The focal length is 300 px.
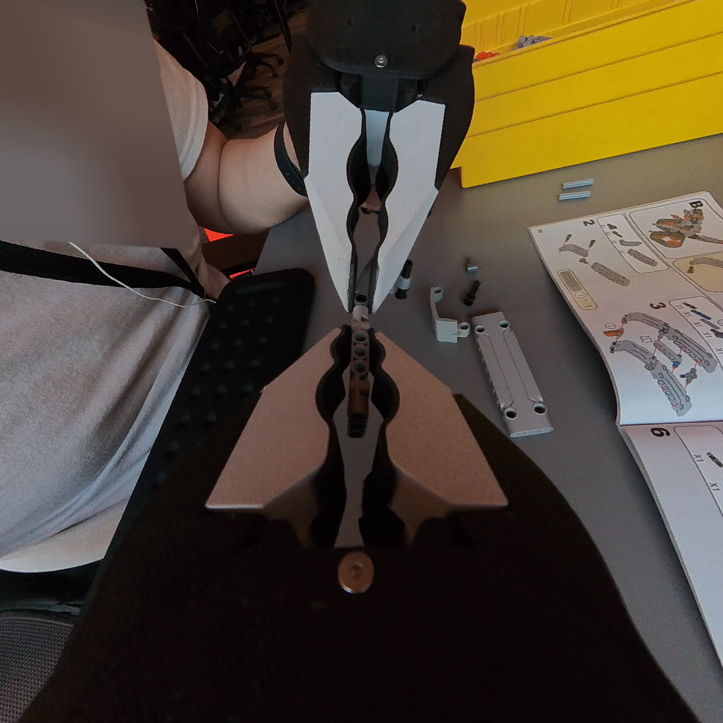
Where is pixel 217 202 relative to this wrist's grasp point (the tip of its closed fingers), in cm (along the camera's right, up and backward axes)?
(-16.7, 17.3, -20.2)

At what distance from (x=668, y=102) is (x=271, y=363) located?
1.241ft

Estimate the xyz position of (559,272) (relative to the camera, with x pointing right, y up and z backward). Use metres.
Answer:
(0.148, 0.067, -0.228)

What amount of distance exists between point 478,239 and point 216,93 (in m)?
3.630

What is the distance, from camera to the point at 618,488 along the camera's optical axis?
0.503 ft

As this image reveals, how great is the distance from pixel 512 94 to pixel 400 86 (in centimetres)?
16.1

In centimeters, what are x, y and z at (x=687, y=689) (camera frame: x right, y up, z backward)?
(12.4, -12.5, -11.6)

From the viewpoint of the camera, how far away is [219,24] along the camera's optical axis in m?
2.395

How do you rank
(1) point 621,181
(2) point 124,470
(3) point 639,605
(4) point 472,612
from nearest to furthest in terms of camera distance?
1. (4) point 472,612
2. (3) point 639,605
3. (2) point 124,470
4. (1) point 621,181

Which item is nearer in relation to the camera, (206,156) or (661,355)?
(661,355)

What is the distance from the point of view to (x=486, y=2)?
0.331 meters

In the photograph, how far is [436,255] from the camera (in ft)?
0.903

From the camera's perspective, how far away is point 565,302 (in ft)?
0.710

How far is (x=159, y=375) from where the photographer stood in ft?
0.829

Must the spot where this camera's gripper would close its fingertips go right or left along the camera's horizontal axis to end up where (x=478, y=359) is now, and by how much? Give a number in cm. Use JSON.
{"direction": "right", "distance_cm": 8.3}

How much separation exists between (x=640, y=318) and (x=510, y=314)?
72 mm

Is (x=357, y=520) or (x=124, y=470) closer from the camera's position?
(x=357, y=520)

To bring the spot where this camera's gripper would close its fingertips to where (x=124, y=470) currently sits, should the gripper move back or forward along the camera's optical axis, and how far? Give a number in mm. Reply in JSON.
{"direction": "forward", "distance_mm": 86}

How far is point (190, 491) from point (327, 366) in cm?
5.5

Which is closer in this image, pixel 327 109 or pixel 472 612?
pixel 472 612

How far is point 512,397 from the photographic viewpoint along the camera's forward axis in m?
0.185

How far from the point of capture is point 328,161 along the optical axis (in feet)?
0.466

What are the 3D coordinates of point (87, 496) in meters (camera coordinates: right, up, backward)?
(-0.205, -0.101, -0.227)

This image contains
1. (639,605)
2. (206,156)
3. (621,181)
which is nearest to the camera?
(639,605)

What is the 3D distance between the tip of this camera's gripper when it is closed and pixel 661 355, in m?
0.166

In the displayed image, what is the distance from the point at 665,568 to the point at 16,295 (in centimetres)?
36.6

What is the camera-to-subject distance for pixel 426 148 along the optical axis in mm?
142
